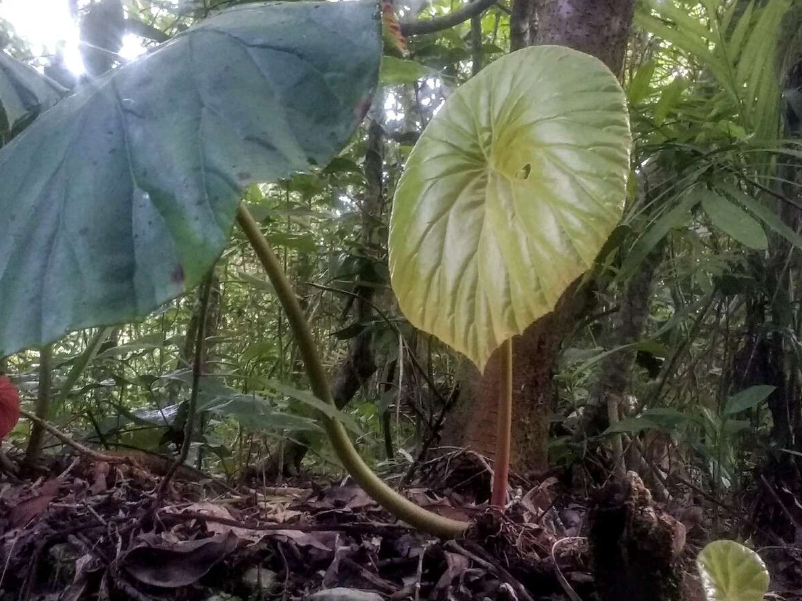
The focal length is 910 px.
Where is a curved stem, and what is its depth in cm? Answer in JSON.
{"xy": [326, 394], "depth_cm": 63.5}
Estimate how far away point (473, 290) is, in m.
0.57
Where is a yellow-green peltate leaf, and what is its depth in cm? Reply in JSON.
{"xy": [509, 195], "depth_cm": 58.2}
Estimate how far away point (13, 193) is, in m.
0.49
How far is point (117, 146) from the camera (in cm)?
47.7
